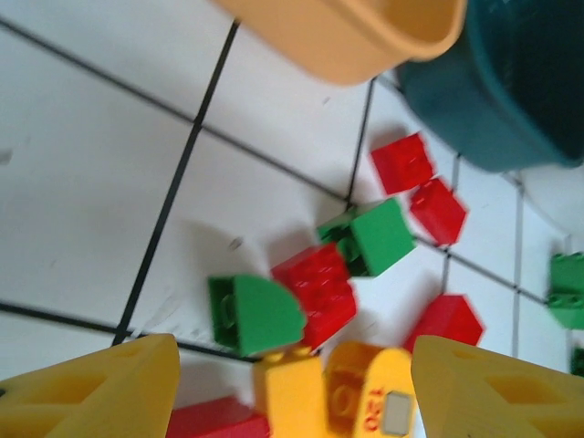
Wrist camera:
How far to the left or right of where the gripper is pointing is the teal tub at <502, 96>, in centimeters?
12.3 to the right

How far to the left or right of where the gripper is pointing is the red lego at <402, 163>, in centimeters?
6.9 to the right

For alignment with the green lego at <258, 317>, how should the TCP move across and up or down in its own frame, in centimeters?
1.4 to the left and 2.7 down

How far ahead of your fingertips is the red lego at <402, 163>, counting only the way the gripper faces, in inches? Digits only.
5.9

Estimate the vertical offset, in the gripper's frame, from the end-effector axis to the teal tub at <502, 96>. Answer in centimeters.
4.5 up

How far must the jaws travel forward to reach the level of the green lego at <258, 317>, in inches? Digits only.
1.8

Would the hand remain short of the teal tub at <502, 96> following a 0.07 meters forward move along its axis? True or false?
true

